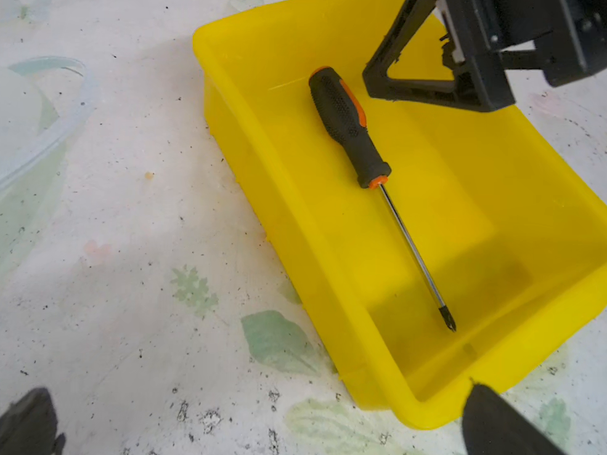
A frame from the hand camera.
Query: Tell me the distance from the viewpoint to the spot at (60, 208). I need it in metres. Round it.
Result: 0.26 metres
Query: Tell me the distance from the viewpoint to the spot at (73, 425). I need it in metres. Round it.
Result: 0.22 metres
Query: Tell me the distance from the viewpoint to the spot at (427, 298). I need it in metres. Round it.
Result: 0.29 metres
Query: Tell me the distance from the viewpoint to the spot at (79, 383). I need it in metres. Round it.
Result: 0.23 metres
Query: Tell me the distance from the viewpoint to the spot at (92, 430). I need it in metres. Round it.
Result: 0.22 metres
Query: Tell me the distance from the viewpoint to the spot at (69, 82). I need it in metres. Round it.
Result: 0.30 metres
